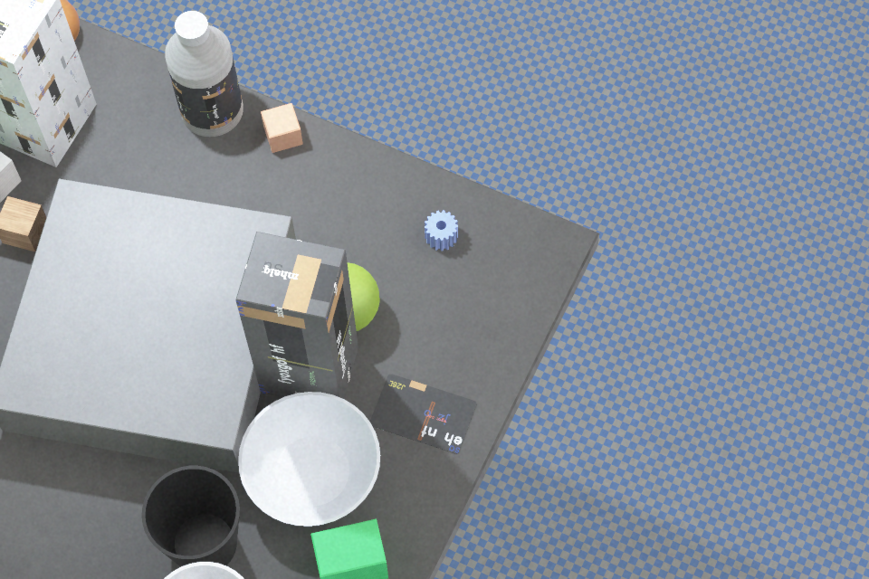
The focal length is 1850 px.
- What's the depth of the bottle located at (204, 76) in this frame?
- Maybe 1.71 m.
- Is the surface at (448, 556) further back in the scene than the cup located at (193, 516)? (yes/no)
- yes
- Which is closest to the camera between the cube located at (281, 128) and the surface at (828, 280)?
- That would be the cube located at (281, 128).
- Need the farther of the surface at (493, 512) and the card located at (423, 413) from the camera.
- The more distant is the surface at (493, 512).
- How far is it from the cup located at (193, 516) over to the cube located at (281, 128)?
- Looks like 0.39 m.
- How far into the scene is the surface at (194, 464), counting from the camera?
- That's 1.66 m.
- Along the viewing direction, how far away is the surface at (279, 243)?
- Maybe 1.53 m.
